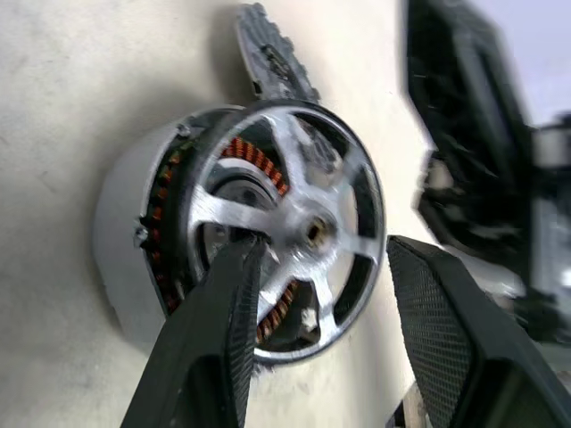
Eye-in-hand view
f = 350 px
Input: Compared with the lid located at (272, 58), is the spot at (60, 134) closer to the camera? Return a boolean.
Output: true
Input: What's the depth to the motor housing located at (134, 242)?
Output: Estimated at 77 millimeters.
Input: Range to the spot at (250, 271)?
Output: The camera is 90 millimeters from the spot at (250, 271).
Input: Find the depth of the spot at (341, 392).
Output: I'd say 169 millimeters.
